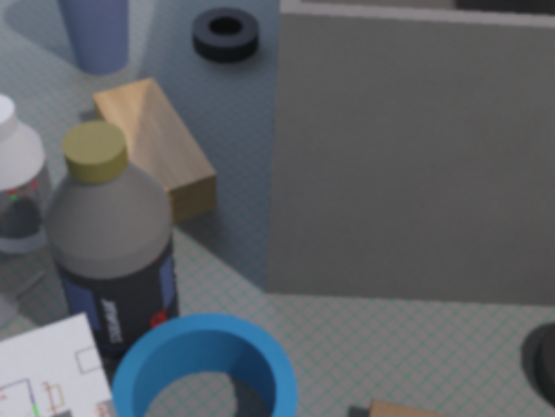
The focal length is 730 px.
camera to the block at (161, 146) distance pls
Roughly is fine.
53cm
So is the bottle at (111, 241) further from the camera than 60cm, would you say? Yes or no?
No
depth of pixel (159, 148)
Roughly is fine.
53cm
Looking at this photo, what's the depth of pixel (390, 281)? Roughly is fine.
48cm
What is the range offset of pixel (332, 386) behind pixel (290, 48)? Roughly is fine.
11cm
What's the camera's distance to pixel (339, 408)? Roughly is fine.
44cm
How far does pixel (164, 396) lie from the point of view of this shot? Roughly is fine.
44cm
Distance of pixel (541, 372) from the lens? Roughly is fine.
45cm
